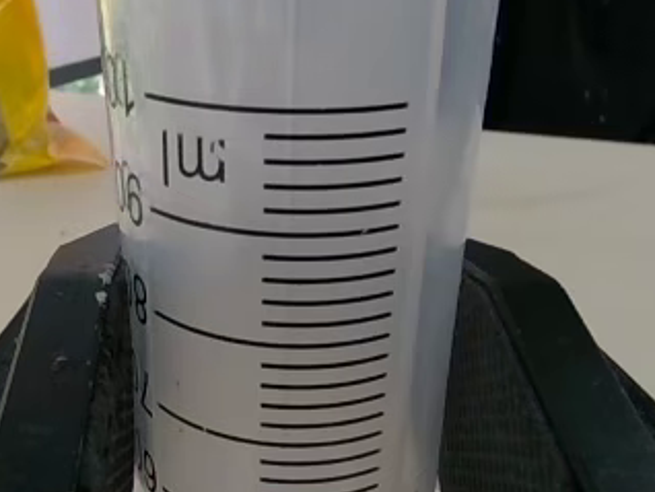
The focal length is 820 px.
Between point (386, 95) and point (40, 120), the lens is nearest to point (386, 95).
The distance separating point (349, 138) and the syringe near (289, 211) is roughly 0.008 metres.
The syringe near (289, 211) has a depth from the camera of 0.068 metres.
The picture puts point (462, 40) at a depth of 0.070 metres.
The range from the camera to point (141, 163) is 0.073 metres.
